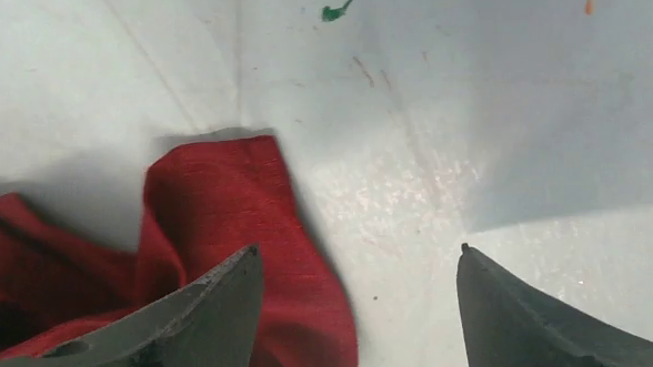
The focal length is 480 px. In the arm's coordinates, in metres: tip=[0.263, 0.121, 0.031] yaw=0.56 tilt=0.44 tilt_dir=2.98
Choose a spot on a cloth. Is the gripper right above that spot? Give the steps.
Cloth: at (11, 286)
Going straight down, the gripper lands at: (379, 219)
Offset right in the picture ~ -0.158 m
Offset up in the picture ~ -0.052 m
Picture right, in the arm's axes = (cos(yaw), sin(yaw)) = (cos(0.56), sin(0.56)) = (0.847, 0.531)
Picture up, in the arm's axes = (-sin(yaw), cos(yaw)) = (-0.531, 0.847)
Move = offset right * picture right + offset up * picture up = -0.158 * (0.847, 0.531) + (-0.052) * (-0.531, 0.847) = (-0.106, -0.128) m
Target = tip + move = (0.263, 0.121) + (-0.106, -0.128) = (0.157, -0.007) m
Length of the move = sqrt((-0.106)**2 + (-0.128)**2) = 0.166 m
Lined up (within 0.02 m)? 0.166 >= 0.02, so no
